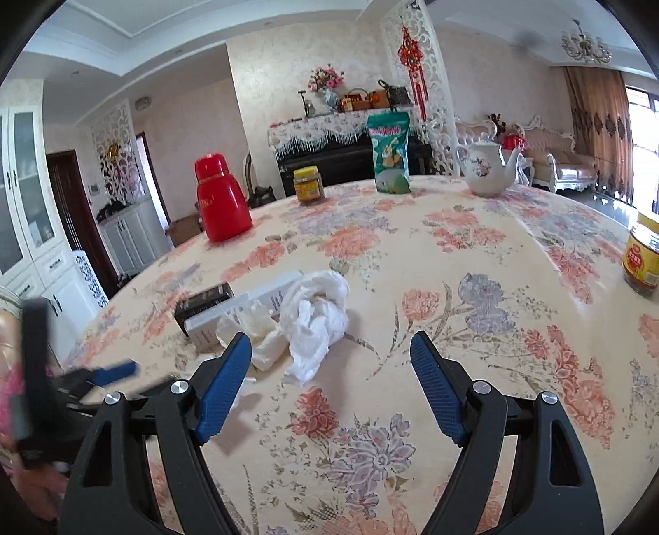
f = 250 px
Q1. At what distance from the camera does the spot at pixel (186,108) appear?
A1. roughly 292.0 cm

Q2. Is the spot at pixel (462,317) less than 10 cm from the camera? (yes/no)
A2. no

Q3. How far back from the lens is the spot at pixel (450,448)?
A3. roughly 12.9 cm

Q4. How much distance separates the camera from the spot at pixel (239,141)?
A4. roughly 338.6 cm

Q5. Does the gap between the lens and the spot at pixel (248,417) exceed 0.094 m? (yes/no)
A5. yes

